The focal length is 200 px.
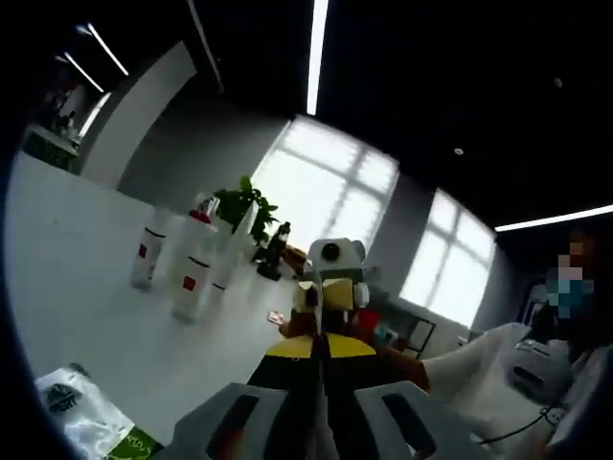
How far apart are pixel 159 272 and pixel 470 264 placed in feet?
11.205

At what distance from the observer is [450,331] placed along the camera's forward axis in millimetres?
2250

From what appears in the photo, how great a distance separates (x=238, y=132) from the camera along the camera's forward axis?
93.23 inches

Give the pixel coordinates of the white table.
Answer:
[87, 259]

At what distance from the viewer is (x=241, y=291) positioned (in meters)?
0.459

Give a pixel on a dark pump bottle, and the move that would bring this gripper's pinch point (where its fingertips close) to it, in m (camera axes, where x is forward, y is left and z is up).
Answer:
(273,251), offset (0.766, 0.185, 0.007)

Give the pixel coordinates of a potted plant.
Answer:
(245, 207)

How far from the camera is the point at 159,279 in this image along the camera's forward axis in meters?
0.260

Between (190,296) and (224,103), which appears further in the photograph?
(224,103)

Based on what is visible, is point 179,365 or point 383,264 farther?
point 383,264

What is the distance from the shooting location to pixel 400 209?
8.059 feet

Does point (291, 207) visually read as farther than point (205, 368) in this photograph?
Yes

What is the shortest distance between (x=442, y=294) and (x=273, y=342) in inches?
110.84

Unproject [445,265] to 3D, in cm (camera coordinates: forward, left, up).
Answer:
(239.5, -180.9, -33.6)

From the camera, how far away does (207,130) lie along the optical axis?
2325mm

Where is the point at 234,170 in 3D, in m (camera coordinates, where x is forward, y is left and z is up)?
(2.325, 1.035, 0.910)

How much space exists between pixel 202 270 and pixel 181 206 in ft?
8.598

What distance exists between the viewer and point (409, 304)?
2.302 metres

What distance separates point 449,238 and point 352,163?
1719 mm

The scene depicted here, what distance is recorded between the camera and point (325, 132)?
2.498 meters
